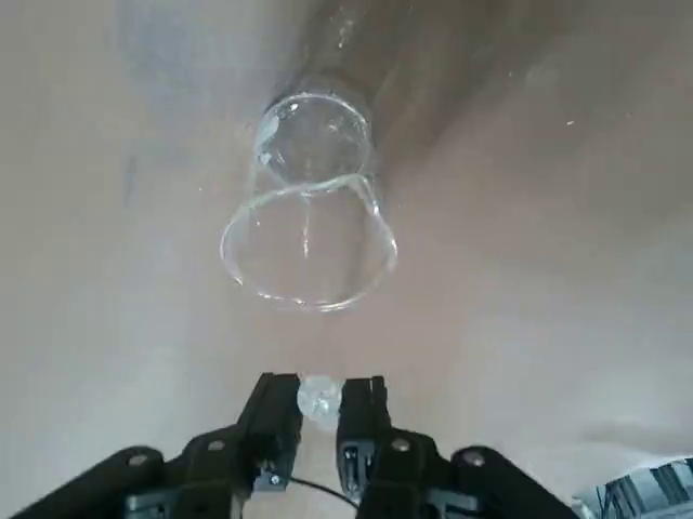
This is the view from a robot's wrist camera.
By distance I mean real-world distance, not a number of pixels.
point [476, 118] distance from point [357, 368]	29 centimetres
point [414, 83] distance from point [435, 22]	3 centimetres
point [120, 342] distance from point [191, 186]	21 centimetres
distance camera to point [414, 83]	23 centimetres
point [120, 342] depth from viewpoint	39 centimetres
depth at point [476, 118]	24 centimetres
